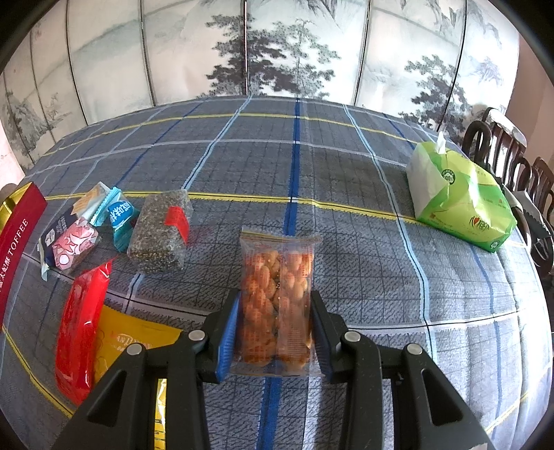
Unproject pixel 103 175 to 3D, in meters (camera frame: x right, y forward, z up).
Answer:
(-0.236, 0.217, 0.089)

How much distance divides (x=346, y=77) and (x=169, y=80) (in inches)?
31.41

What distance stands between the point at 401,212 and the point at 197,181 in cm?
20.5

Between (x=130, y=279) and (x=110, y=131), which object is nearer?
(x=130, y=279)

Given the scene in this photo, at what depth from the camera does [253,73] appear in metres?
0.68

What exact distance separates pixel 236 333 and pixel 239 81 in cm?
94.6

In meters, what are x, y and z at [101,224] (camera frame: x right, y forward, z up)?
(-0.154, 0.145, 0.013)

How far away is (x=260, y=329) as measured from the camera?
0.331 feet

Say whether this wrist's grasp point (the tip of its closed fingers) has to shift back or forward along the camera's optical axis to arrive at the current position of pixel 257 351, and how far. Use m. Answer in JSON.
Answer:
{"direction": "back", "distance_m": 0.034}

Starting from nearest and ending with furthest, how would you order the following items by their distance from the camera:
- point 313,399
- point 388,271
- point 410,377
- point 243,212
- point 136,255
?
point 410,377 → point 313,399 → point 136,255 → point 388,271 → point 243,212

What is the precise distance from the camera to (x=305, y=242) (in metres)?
0.14

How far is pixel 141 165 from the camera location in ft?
0.73

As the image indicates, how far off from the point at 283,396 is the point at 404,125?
0.52 m

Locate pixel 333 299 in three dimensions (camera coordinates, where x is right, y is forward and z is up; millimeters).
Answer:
(38, 127, -38)

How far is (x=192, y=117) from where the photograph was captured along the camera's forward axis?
323 mm

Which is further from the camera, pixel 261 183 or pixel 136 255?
pixel 261 183

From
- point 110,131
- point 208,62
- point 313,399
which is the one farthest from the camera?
point 208,62

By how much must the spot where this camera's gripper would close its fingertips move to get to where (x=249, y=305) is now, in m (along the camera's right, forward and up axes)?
(-0.014, -0.021, 0.002)

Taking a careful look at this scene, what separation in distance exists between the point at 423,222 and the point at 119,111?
132.7 cm

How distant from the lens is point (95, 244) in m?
0.14

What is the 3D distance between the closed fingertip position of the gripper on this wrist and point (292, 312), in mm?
26

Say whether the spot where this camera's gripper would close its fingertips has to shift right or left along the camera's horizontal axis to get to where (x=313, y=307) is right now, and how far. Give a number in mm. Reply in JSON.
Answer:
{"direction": "right", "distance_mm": 19}

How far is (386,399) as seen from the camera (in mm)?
90

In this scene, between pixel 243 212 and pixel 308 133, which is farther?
pixel 308 133

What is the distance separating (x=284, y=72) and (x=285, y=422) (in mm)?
989

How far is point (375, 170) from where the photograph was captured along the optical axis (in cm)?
22.3

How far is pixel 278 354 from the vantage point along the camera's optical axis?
0.09 m
